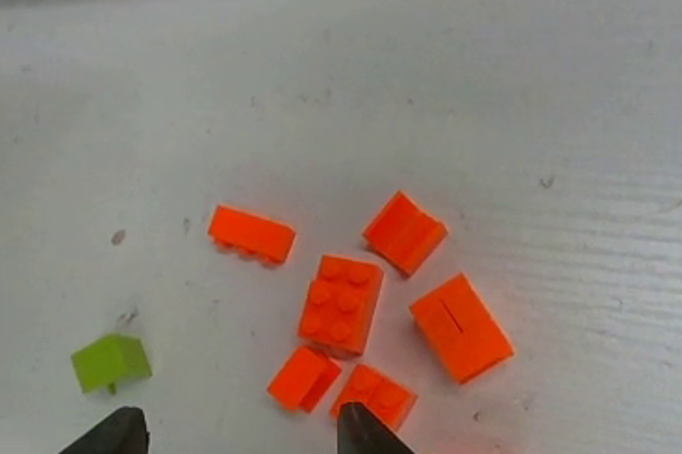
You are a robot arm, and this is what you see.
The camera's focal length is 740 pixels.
Is a small leftward camera yaw a good way to centre the lime green brick near (108, 362)? -> Yes
An instruction says 'move ___ from the lime green brick near (108, 362) to reach the small orange lego near (404, 236)' in the camera's view. Which word would make it wrong, left or right? -> Left
